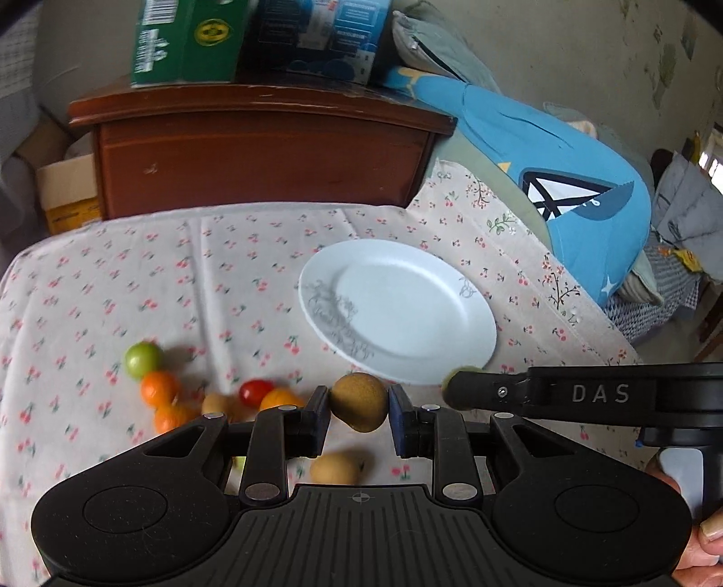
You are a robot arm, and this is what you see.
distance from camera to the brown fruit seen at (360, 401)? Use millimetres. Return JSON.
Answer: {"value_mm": 139}
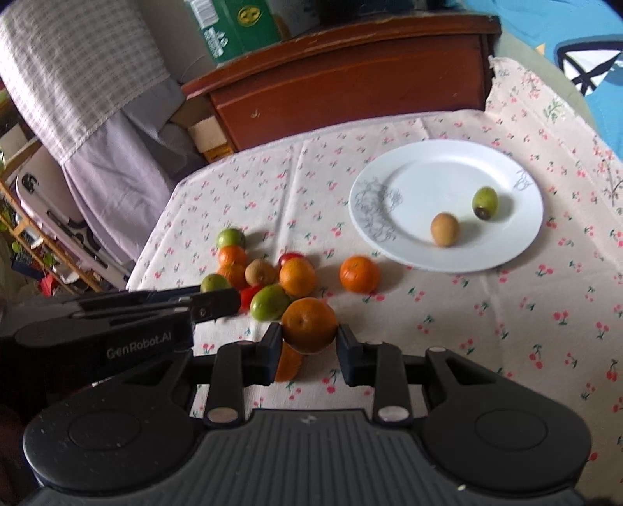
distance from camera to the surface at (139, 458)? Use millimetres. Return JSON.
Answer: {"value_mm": 38}
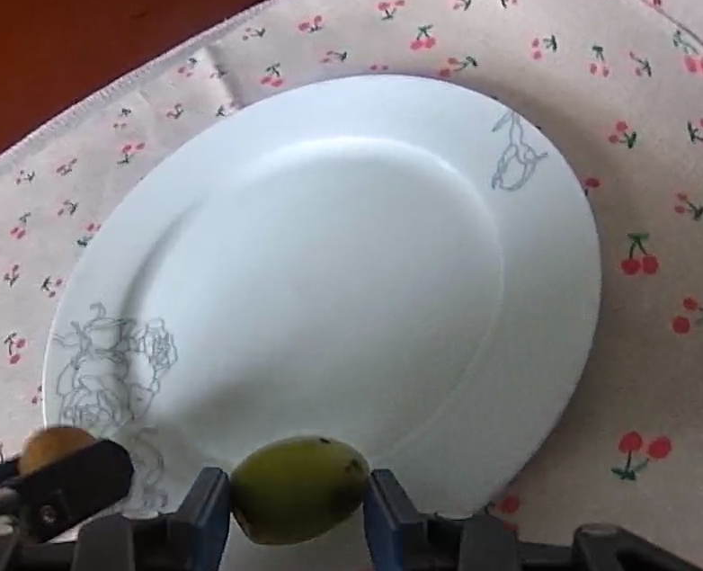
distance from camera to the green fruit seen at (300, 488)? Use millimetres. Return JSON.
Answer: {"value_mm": 133}
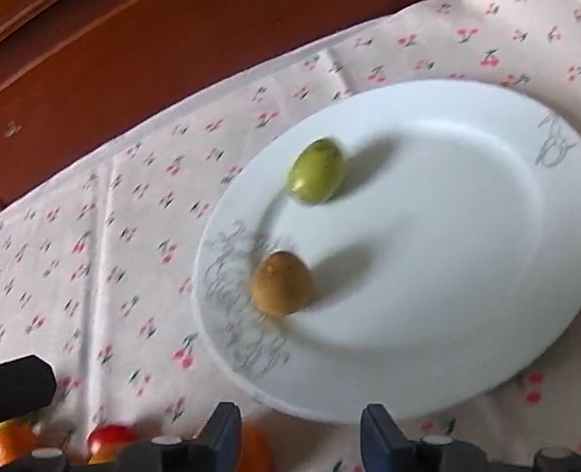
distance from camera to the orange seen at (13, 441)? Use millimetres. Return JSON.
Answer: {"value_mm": 251}
